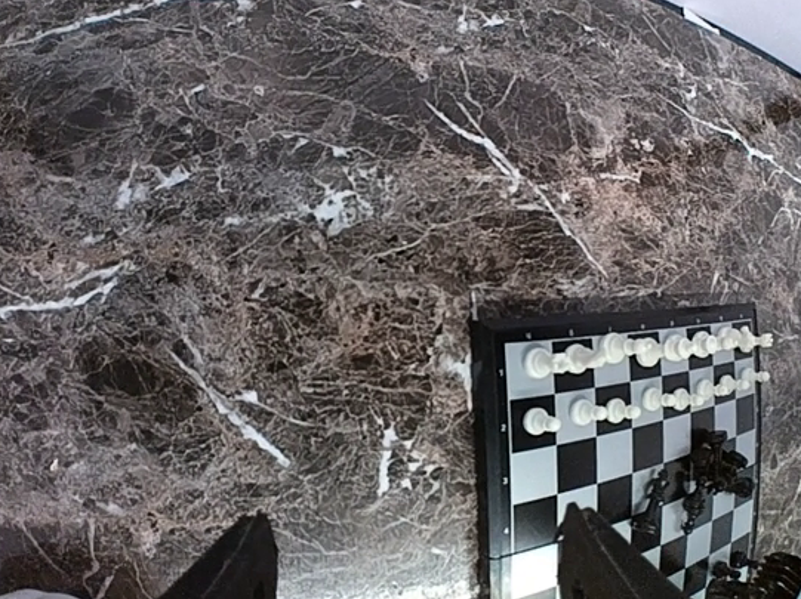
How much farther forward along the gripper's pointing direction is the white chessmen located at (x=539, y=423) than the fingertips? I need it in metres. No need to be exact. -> 0.16 metres
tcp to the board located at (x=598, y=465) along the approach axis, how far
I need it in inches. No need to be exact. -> 6 inches
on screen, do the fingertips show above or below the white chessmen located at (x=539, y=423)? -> Below
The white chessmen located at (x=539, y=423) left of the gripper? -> No
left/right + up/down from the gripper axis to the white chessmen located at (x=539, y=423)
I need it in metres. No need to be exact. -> 0.07 metres to the right; 0.11 metres down
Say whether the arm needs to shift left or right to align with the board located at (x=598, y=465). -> Right
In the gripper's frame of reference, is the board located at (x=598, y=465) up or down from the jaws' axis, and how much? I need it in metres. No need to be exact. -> 0.14 metres down
